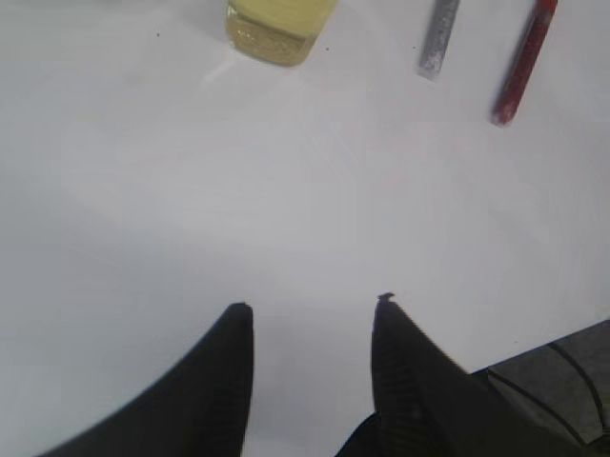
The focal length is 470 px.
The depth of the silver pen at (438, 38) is 13.5 inches.
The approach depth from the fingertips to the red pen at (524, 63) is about 10.9 inches.
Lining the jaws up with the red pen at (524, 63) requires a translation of 6.4 inches to the right and 2.0 inches up.
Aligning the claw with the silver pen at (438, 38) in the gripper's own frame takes 3.7 inches to the right and 2.7 inches up.
